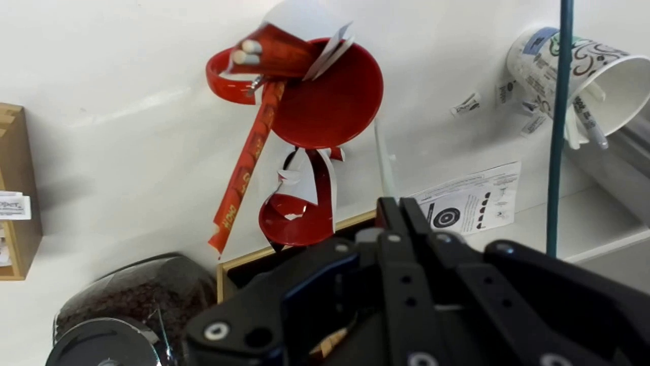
Prompt: How far from the camera would you say the surface at (65, 315) is (cm)? Digits only.
Response: 42.4

Prompt: The surface at (130, 109) or the surface at (465, 82), which one's closer?
Response: surface at (130, 109)

Prompt: Could you tell me how far apart the surface at (130, 109) and the surface at (377, 168) really are (cm)? Digits only.
Response: 28.6

